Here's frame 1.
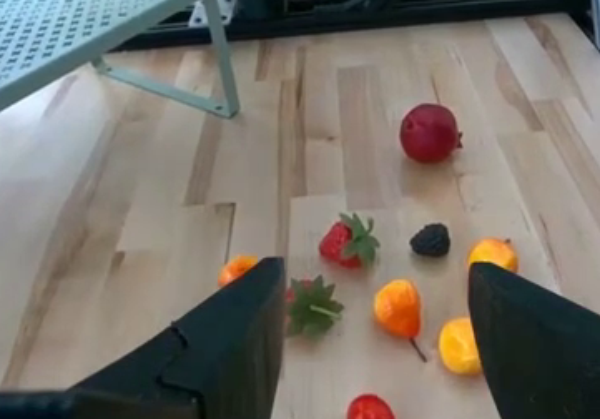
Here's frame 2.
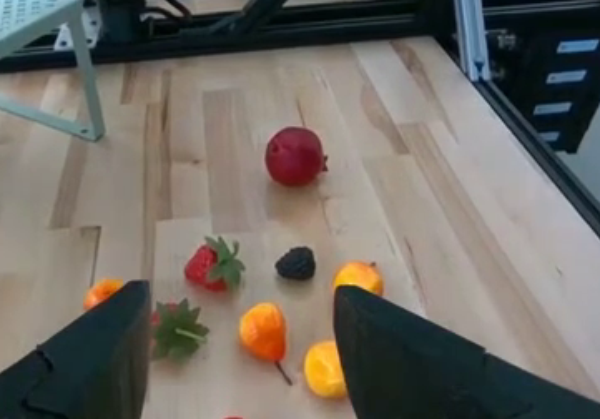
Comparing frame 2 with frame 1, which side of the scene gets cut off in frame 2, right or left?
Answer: Left.
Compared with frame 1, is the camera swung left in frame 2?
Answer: No.
